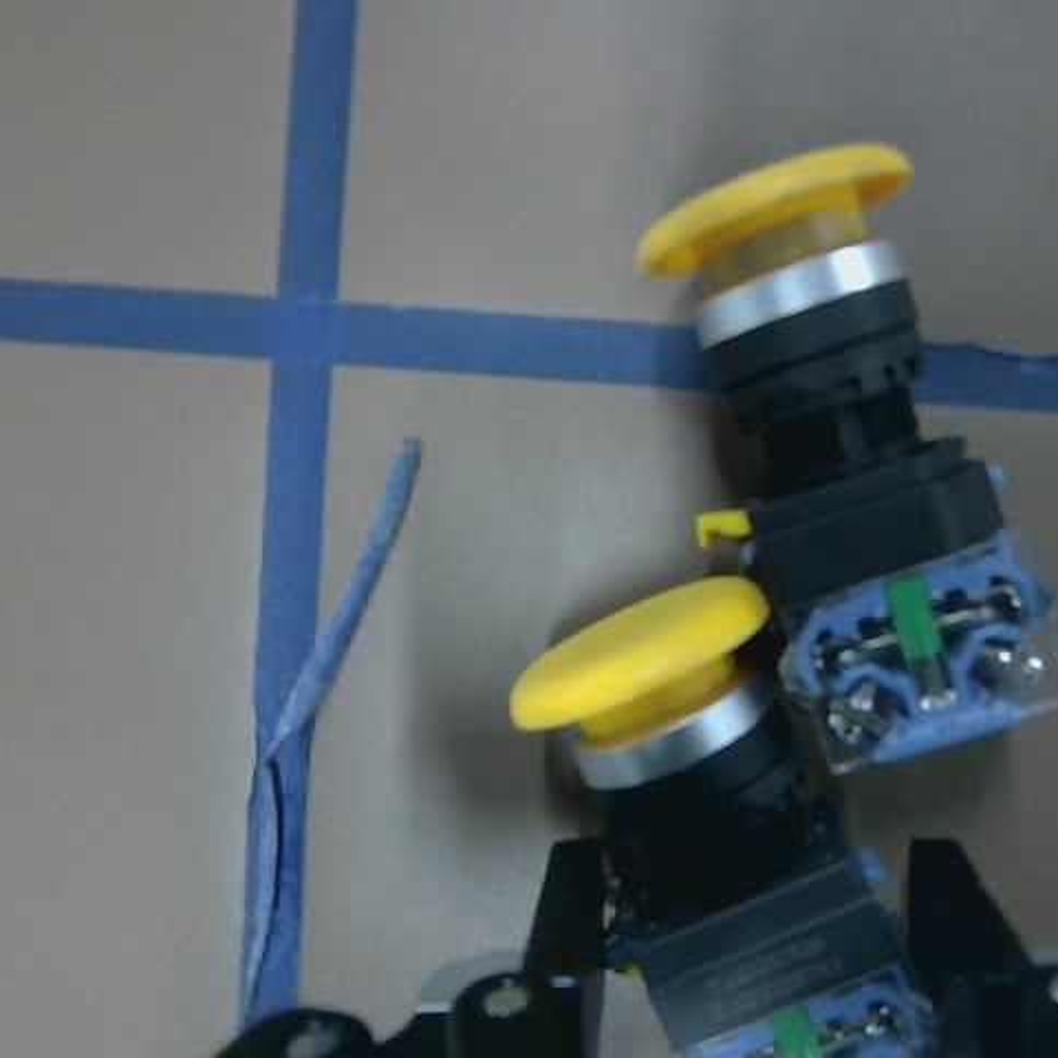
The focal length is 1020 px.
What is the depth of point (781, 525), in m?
0.13
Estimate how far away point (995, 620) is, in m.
0.13
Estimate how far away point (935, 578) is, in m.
0.13
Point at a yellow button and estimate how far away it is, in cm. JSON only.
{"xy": [646, 666], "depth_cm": 13.0}
